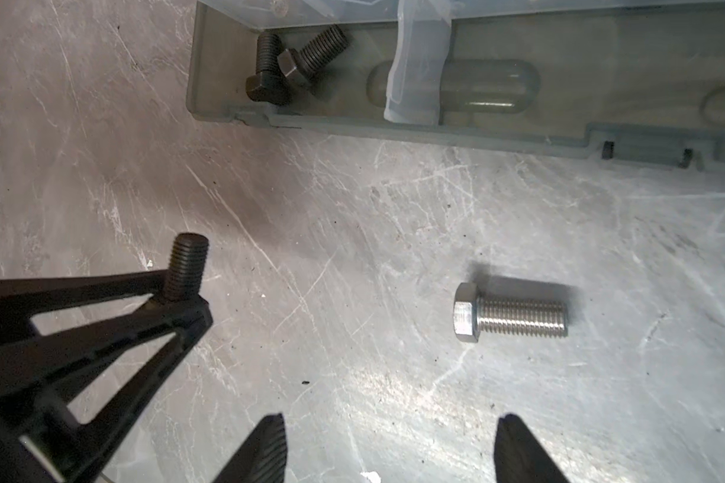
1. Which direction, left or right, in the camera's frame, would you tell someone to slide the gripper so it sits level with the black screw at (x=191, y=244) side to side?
left
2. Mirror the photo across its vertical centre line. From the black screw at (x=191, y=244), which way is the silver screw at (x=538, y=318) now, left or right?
left
